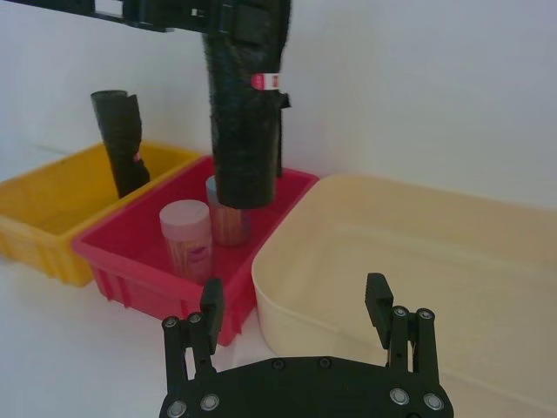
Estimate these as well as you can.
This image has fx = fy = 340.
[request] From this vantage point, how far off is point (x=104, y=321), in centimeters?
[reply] 33.2 cm
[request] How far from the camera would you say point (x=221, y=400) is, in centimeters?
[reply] 10.0 cm
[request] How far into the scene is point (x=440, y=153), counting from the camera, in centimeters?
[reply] 40.3 cm
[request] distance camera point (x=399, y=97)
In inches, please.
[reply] 15.5 in
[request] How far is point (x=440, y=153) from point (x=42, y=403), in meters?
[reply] 0.459 m
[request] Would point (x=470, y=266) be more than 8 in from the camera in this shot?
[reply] Yep
